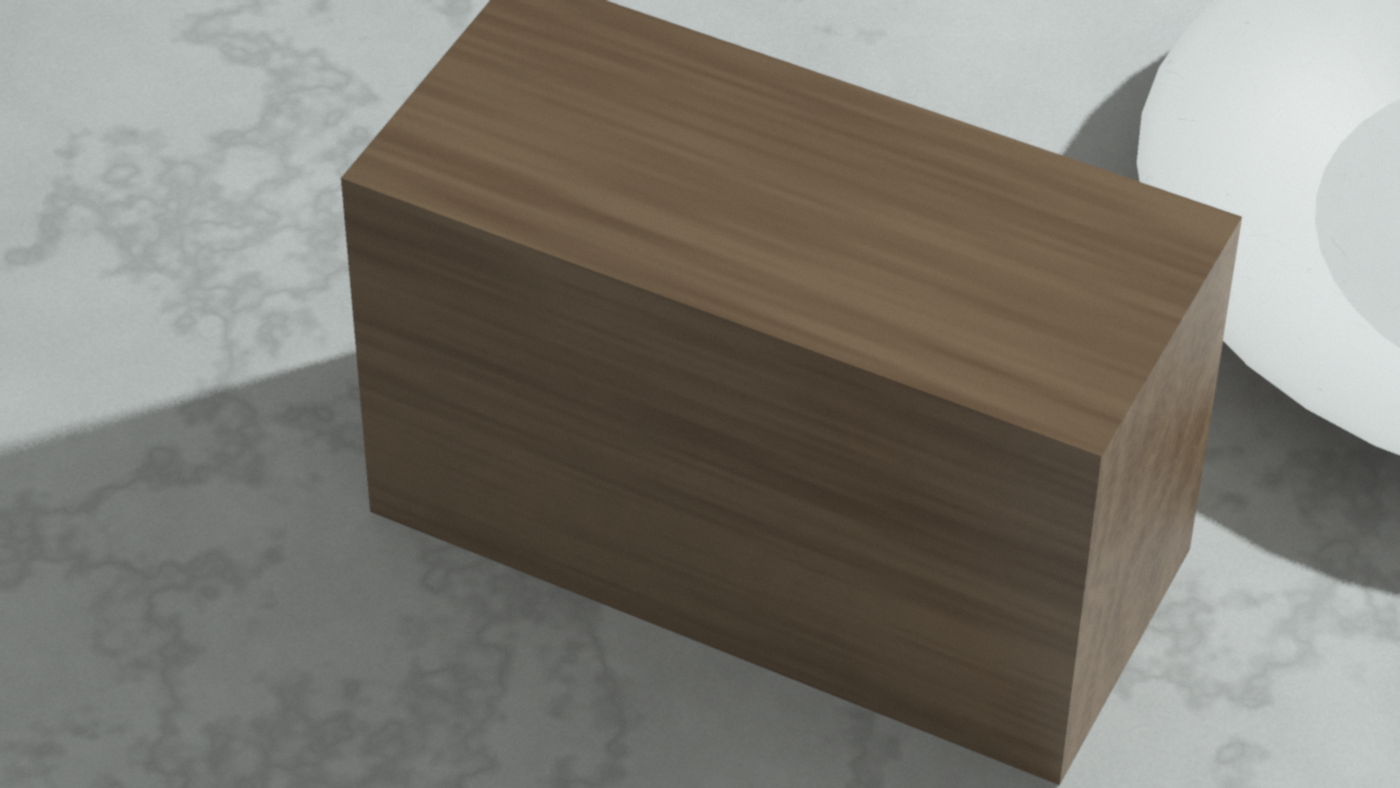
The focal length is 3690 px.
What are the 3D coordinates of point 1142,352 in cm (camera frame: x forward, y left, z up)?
(59.2, -7.1, 0.7)

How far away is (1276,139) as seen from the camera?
2.420ft

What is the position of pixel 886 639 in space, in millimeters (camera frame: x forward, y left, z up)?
(633, -32, -42)

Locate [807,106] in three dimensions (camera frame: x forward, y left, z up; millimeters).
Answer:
(632, -18, 49)

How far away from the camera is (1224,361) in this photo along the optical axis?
708 mm

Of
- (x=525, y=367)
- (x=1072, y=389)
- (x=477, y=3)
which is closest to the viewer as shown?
(x=1072, y=389)

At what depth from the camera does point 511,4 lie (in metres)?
0.649

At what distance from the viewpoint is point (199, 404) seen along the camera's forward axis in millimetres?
698

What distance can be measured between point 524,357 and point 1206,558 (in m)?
0.135

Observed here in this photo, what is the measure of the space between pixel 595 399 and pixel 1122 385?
0.307 feet

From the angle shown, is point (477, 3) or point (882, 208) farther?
point (477, 3)

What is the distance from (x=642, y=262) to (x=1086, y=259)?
73mm

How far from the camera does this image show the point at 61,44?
0.769 metres

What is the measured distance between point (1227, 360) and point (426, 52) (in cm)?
18.1

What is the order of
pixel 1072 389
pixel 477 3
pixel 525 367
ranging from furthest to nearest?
1. pixel 477 3
2. pixel 525 367
3. pixel 1072 389

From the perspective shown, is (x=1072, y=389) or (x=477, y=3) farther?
(x=477, y=3)

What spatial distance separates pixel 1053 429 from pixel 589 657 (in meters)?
0.115

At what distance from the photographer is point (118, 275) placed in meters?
0.722

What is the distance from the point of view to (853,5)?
0.779 m

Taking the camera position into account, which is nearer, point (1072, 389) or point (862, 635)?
point (1072, 389)

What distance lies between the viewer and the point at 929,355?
23.27 inches

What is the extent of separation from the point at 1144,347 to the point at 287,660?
0.548ft

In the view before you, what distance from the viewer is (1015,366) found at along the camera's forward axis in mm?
590
